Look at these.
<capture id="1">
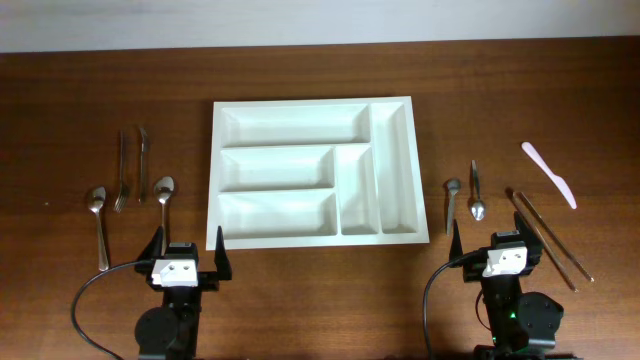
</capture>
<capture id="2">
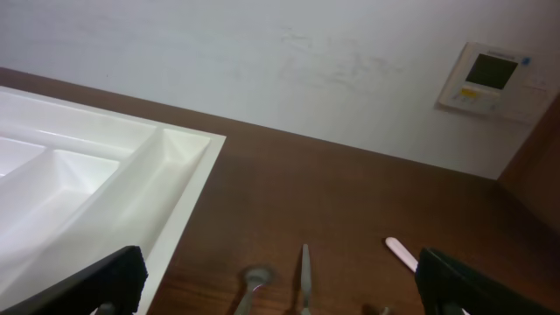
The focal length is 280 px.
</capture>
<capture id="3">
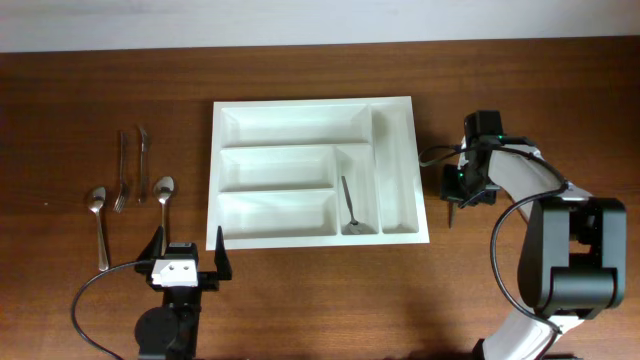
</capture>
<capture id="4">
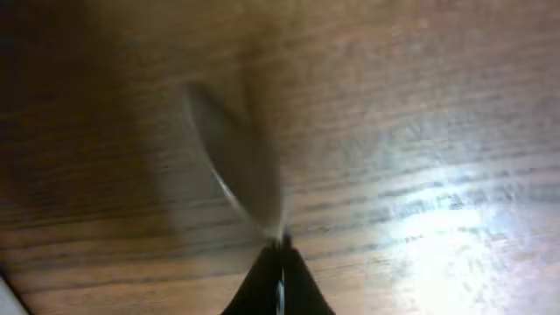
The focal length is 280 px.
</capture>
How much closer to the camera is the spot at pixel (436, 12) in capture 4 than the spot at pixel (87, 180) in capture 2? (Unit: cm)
26.5 cm
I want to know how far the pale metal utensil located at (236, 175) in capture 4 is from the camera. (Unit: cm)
8.9 cm
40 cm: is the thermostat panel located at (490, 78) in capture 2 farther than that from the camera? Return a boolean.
true
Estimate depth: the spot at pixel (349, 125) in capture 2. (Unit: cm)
63.0 cm
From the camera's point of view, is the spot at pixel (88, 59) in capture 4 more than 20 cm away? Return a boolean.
false
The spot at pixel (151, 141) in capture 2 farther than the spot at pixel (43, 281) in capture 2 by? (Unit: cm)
16.9 cm
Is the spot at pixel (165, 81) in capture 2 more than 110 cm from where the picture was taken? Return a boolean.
false
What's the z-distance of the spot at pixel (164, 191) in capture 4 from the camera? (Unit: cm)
9.1 cm
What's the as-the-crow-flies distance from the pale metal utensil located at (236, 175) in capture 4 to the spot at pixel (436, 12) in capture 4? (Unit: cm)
7.0 cm
